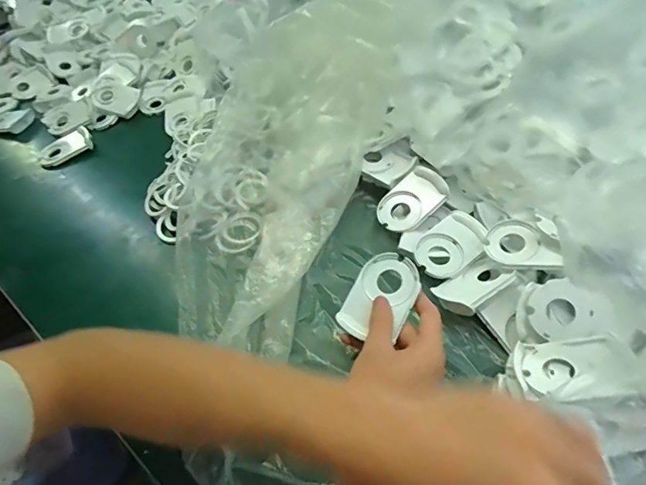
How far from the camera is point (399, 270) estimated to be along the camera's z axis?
0.397 meters

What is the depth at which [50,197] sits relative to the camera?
0.606 metres

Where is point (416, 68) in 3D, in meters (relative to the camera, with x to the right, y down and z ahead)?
(0.127, -0.236, 0.582)

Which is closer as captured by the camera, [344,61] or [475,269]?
[475,269]

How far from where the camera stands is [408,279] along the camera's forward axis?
1.285 feet

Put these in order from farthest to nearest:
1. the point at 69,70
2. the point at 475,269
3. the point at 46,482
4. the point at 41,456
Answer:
the point at 41,456, the point at 46,482, the point at 69,70, the point at 475,269

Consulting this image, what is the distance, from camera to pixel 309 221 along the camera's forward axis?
1.593 ft

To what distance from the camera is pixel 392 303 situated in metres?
0.386

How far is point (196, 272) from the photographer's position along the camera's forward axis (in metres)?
0.477

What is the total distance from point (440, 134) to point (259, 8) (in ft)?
1.332

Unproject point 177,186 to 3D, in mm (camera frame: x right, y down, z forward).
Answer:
(-190, -73, 561)

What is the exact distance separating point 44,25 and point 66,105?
0.851 ft

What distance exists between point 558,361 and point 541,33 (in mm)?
418

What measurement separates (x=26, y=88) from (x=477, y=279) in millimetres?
860

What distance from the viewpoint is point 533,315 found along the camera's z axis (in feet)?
1.272

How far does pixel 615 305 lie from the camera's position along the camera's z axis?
36.7 cm

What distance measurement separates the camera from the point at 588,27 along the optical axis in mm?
511

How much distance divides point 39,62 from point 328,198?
0.711 m

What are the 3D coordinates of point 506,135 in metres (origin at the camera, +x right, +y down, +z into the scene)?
(0.218, -0.127, 0.510)

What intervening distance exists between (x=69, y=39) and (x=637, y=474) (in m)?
1.084

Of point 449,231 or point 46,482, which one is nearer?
point 449,231

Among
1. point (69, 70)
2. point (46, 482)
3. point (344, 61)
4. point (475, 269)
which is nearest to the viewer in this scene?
point (475, 269)
